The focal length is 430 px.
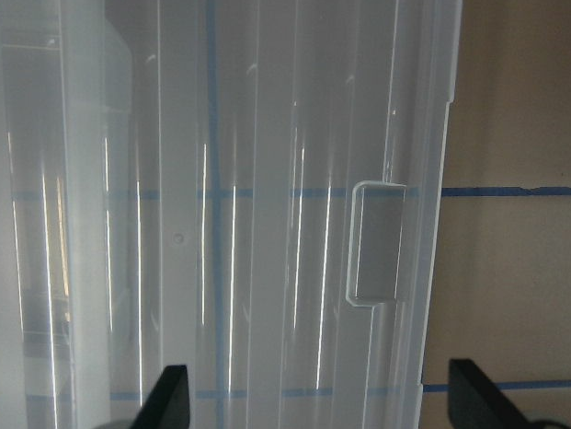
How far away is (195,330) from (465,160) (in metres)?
0.358

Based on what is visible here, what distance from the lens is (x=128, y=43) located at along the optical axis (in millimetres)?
433

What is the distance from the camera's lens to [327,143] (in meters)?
0.460

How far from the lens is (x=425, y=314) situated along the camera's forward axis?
0.292 meters

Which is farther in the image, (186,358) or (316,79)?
(186,358)

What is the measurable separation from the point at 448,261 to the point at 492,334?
0.107m

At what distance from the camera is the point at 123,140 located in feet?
1.465

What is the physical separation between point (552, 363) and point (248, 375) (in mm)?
368

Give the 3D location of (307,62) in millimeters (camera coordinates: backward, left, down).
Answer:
(-446, -23, -158)

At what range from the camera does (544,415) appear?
523 millimetres

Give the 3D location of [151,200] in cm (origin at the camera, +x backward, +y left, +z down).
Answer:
(-46.0, 14.5, -1.5)

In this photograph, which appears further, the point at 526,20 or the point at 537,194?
the point at 537,194

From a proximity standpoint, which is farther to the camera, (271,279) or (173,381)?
(271,279)

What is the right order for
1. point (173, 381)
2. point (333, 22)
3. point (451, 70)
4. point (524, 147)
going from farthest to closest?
point (524, 147), point (333, 22), point (451, 70), point (173, 381)

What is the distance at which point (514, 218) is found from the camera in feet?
1.588

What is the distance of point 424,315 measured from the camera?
0.959ft

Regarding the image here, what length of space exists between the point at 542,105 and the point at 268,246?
335mm

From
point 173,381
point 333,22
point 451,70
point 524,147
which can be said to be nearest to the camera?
point 173,381

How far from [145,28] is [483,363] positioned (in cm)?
53.3

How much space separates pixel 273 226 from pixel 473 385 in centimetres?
35.6

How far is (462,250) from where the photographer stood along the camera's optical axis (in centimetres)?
48.8

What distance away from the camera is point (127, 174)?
17.83 inches

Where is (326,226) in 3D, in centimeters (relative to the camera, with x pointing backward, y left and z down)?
(-47.5, -4.6, 1.3)
